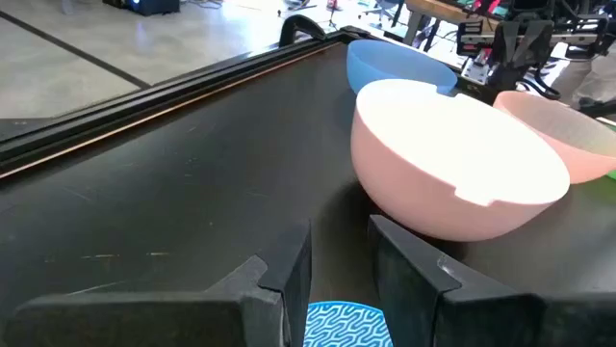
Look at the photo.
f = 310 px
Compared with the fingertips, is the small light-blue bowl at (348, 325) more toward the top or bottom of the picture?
bottom

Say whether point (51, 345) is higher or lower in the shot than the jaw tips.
lower

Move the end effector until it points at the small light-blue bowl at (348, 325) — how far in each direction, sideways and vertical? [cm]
right: 1.5, down: 10.8

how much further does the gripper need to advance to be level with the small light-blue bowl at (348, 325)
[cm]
6.4

